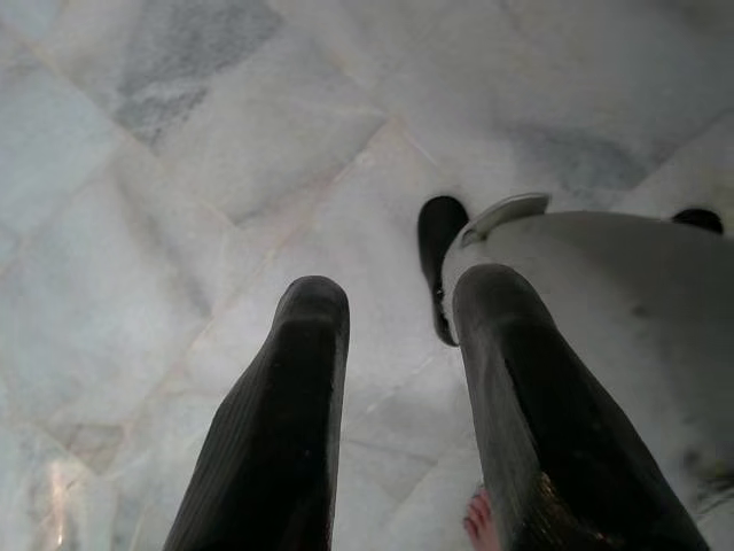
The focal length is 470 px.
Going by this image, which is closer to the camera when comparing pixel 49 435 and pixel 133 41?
pixel 133 41

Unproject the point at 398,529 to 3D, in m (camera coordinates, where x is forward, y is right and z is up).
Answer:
(0.695, 0.042, -0.386)

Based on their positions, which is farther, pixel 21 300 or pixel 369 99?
pixel 21 300

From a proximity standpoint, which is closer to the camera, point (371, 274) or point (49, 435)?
point (371, 274)

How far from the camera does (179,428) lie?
2.303ft

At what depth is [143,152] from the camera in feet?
2.101

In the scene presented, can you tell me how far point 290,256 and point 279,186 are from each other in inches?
3.78

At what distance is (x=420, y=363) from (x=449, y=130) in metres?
0.315

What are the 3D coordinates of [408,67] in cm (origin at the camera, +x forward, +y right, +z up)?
(59.2, 4.9, 26.2)

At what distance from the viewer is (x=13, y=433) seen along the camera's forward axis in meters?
0.732

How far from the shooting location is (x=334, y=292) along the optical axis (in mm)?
96

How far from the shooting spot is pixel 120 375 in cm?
69.7

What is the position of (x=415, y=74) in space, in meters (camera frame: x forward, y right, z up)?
(0.593, 0.058, 0.253)

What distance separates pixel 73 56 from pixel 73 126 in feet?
0.303

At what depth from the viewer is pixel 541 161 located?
1.963 feet

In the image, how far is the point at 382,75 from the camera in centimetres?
59.6

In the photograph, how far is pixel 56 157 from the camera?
654mm

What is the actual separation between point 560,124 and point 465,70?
0.456ft

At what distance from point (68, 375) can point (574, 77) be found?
0.831 meters

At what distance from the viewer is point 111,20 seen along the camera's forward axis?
2.027 feet

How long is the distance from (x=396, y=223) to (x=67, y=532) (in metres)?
0.733
